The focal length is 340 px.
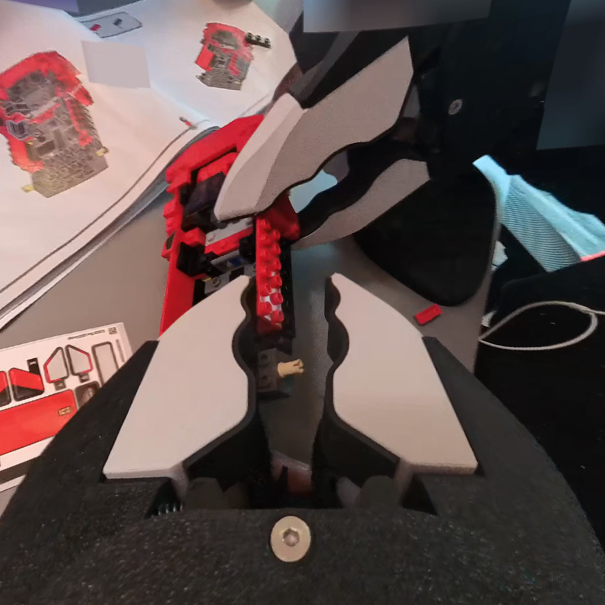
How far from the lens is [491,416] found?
7.3cm

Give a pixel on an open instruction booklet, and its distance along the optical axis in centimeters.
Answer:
(39, 160), 17.1 centimeters

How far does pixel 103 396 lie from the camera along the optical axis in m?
0.08

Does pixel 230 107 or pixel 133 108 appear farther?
pixel 230 107

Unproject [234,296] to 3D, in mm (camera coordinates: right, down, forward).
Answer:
(-23, -2, 112)

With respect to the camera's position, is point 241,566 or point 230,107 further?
point 230,107

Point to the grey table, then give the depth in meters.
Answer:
(96,292), 0.161 meters

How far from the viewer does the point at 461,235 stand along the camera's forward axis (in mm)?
277

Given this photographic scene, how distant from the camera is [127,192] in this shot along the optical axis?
18.0 cm

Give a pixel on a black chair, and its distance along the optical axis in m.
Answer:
(434, 248), 0.257 m

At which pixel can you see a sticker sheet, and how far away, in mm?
(17, 415), 130 mm

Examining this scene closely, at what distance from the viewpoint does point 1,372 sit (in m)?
0.13

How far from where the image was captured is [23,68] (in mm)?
177

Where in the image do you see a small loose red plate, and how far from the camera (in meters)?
(427, 313), 0.246 meters

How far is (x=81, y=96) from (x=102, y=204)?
0.06 meters

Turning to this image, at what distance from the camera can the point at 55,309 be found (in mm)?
151

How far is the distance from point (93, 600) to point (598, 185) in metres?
0.35

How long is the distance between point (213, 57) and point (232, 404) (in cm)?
30.1

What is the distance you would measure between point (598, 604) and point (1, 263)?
0.21m

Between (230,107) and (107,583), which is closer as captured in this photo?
(107,583)

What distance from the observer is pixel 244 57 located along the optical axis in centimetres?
28.9

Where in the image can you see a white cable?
(544, 318)

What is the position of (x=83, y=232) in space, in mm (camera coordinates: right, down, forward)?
(-110, -35, 167)
